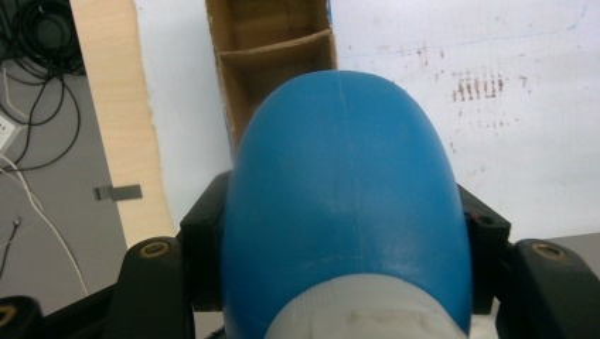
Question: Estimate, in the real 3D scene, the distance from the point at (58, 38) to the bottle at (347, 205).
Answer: 1.334 meters.

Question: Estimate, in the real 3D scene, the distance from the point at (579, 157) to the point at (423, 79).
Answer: 0.274 meters.

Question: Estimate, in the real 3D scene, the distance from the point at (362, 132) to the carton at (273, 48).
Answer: 0.209 meters.

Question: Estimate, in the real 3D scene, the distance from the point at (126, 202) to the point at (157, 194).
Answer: 0.051 meters.

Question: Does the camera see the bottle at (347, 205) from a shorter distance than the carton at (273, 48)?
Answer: Yes.

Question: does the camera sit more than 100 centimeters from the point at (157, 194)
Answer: No.

